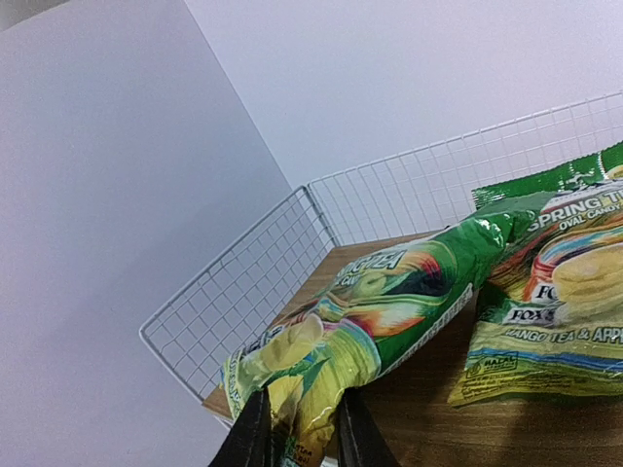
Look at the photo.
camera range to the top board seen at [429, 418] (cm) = 12
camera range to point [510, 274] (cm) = 14
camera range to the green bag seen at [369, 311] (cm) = 10
